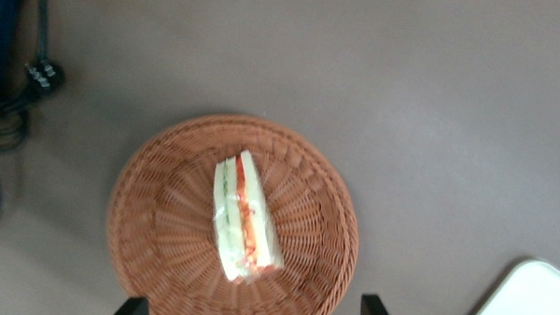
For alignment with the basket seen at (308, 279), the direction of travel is right.
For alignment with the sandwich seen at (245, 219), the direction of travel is left.
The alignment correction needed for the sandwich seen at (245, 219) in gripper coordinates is 4.5 cm left and 2.2 cm down.
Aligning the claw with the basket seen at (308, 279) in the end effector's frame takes 2.3 cm right and 12.6 cm down.
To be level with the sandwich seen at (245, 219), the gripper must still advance 21.3 cm.
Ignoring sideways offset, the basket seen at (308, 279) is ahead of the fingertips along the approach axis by 29.2 cm.
